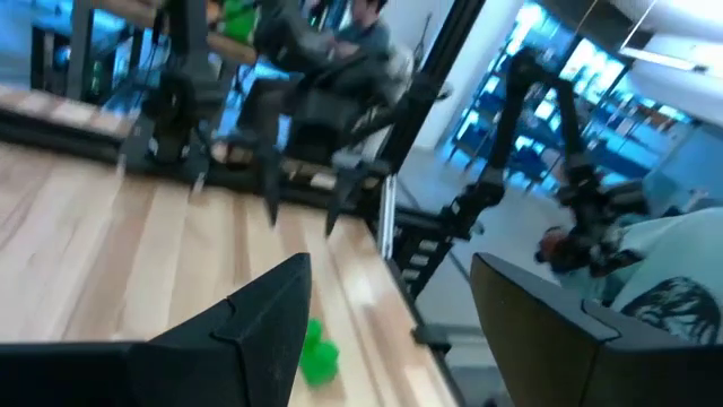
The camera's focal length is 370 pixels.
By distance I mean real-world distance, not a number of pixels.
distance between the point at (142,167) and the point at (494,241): 307.4 cm
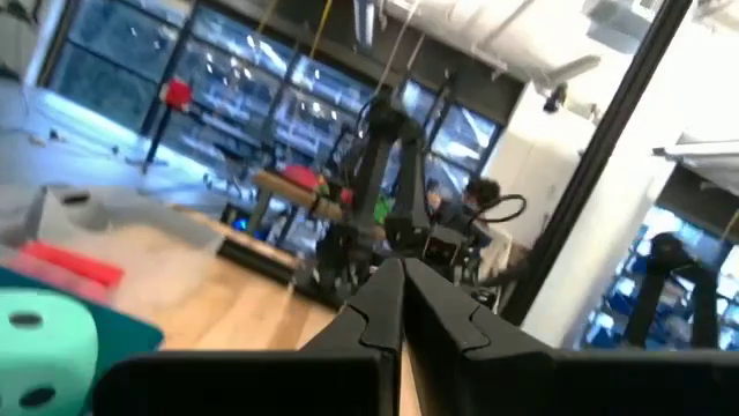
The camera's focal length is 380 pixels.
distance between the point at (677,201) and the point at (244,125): 502.9 cm
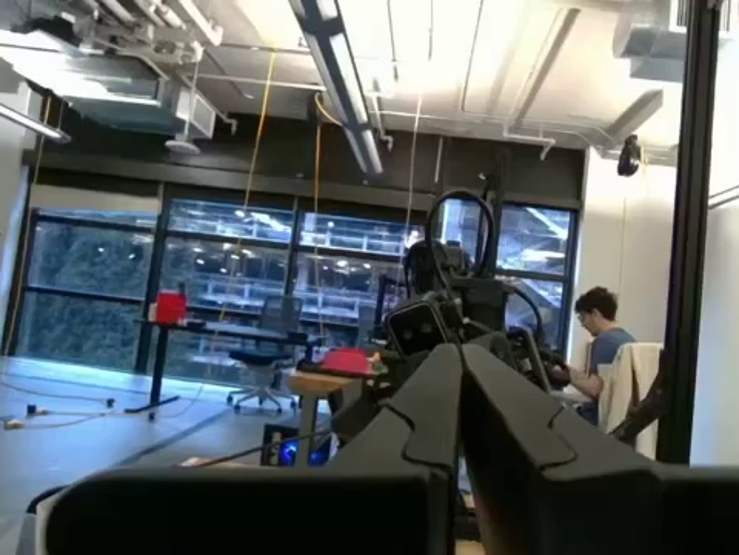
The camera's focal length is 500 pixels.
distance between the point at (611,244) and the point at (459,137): 178.0 cm
